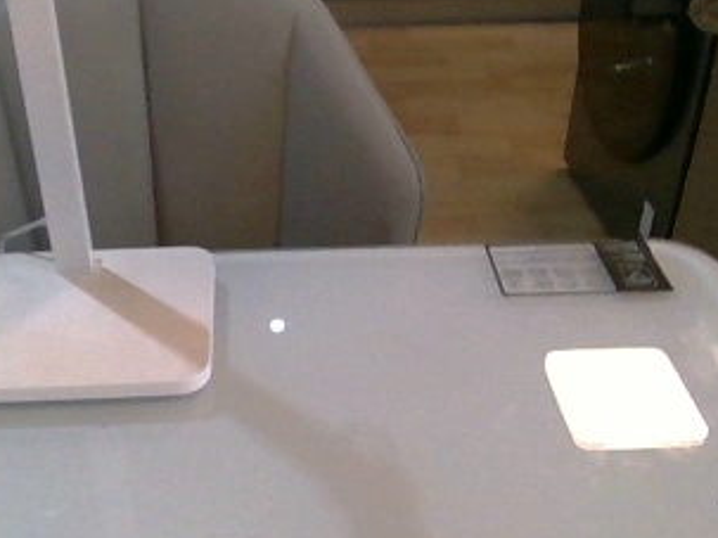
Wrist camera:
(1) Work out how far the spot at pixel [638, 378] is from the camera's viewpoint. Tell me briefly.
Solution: Approximately 0.699 m.
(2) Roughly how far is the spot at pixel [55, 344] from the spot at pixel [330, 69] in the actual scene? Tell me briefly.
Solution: I get 0.389 m.
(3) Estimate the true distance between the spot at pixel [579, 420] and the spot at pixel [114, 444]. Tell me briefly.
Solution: It's about 0.314 m.
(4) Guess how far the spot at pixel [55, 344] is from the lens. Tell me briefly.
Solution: Its depth is about 0.668 m.
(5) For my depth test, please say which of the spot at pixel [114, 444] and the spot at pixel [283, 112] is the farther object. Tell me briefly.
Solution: The spot at pixel [283, 112] is more distant.
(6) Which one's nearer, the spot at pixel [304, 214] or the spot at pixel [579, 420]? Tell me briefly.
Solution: the spot at pixel [579, 420]
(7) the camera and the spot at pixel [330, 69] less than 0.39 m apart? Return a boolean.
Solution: false
